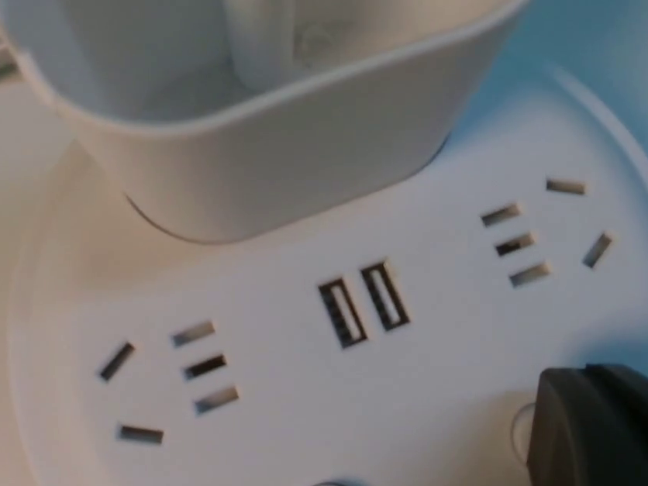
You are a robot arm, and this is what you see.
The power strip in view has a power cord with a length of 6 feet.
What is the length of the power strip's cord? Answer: The cord of the power strip is 6 feet long.
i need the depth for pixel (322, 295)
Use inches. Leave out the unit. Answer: 5.5
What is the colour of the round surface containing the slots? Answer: White
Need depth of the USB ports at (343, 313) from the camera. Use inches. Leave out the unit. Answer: 5.5
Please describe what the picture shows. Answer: The picture shows a round power strip with two USB ports between two sets of socket slots, a container-like part behind them, and a dark object at the lower right edge.
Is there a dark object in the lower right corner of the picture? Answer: Yes, there is
